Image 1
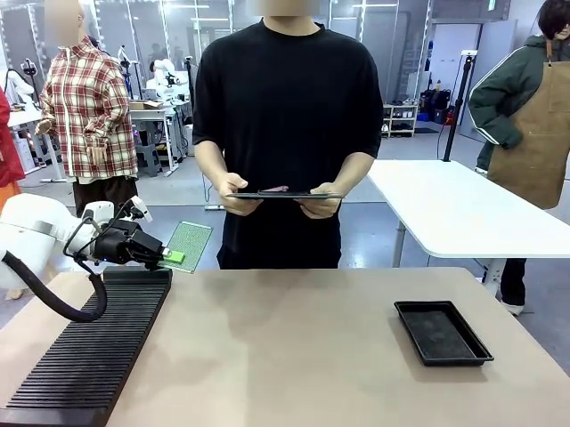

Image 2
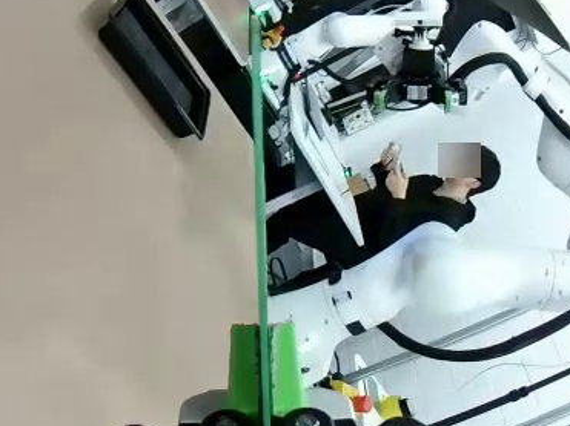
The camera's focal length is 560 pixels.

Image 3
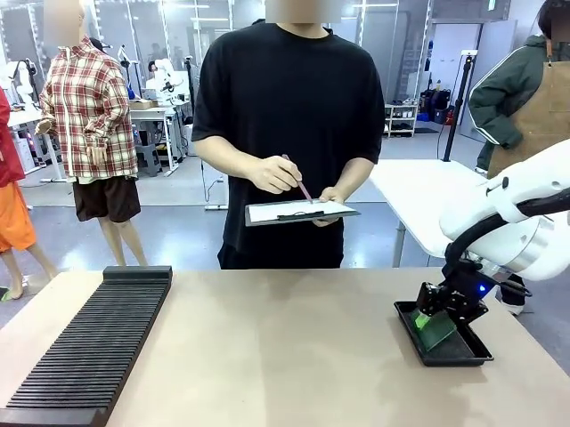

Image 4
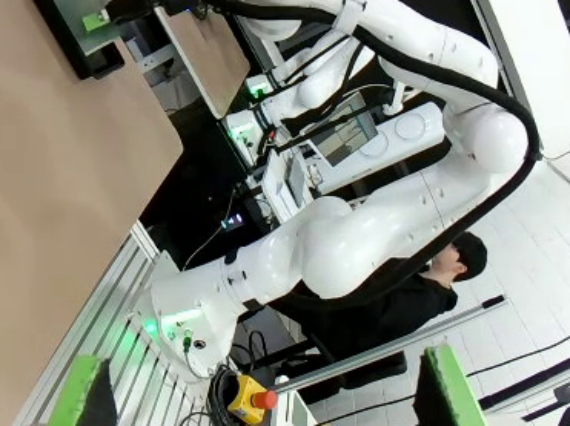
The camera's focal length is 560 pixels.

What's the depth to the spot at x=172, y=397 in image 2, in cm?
42.6 cm.
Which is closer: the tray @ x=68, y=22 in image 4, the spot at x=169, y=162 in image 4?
The tray @ x=68, y=22 in image 4.
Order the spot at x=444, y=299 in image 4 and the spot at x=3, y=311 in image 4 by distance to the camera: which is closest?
The spot at x=3, y=311 in image 4.
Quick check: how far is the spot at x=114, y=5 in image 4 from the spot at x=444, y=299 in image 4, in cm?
232.0 cm.
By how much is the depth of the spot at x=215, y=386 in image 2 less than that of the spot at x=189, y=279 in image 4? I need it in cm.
49.2 cm.
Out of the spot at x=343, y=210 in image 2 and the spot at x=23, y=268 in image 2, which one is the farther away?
The spot at x=343, y=210 in image 2.
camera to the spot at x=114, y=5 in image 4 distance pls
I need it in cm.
76.3 cm.
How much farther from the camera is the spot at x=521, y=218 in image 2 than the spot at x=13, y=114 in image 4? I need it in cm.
281.6 cm.
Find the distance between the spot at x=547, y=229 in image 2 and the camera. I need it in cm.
322.5 cm.
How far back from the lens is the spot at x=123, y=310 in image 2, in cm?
42.0 cm.
